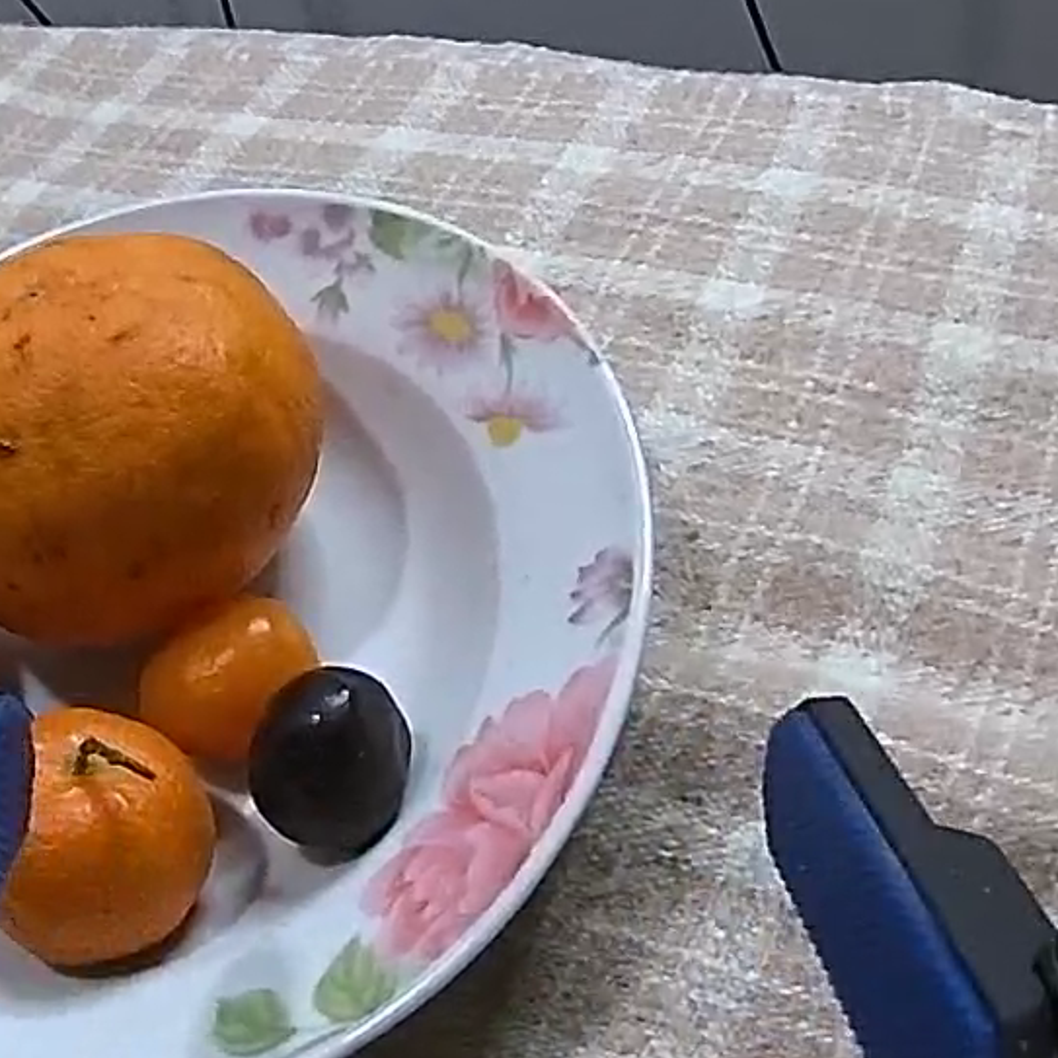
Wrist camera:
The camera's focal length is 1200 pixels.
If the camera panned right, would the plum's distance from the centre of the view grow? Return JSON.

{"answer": "yes"}

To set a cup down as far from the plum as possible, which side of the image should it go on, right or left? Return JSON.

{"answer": "right"}

